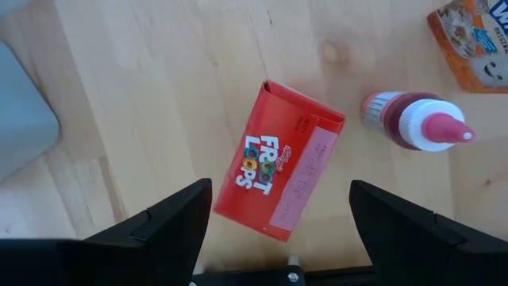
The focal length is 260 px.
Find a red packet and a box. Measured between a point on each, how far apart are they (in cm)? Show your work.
Red packet: at (294, 128), depth ≈ 11.9 cm
Box: at (468, 23), depth ≈ 17.0 cm
Gap in the image plane ≈ 14.4 cm
Depth gap = 17.0 − 11.9 = 5.1 cm
Total distance = √(gap in the image plane² + depth gap²) = √(14.4² + 5.1²) = 15.3 cm
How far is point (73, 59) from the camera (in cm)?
26.0
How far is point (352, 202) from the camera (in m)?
0.105
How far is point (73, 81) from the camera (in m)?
0.265
